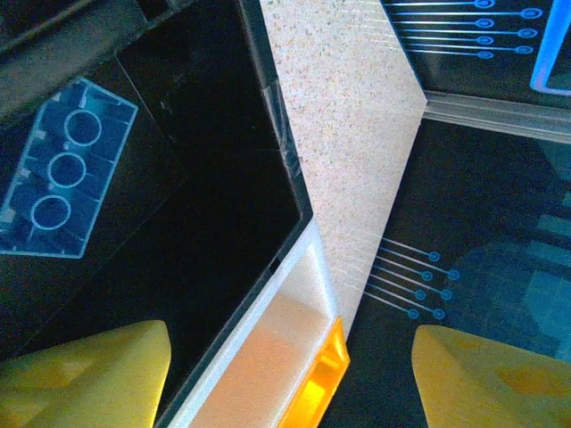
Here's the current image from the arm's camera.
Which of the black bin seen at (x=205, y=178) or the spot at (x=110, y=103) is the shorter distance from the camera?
The spot at (x=110, y=103)

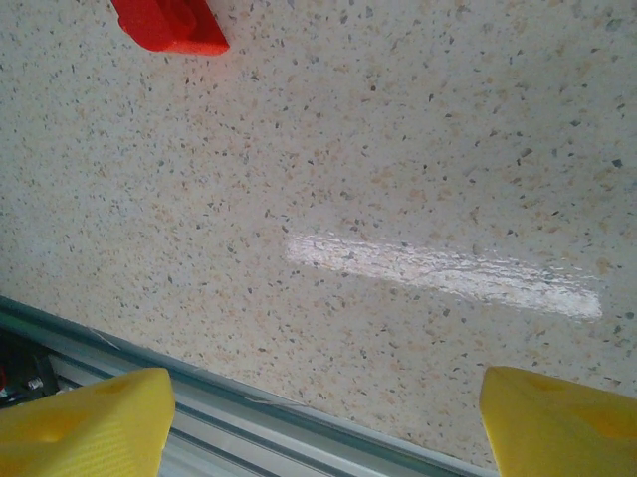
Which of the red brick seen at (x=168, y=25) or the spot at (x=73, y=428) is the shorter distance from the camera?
The spot at (x=73, y=428)

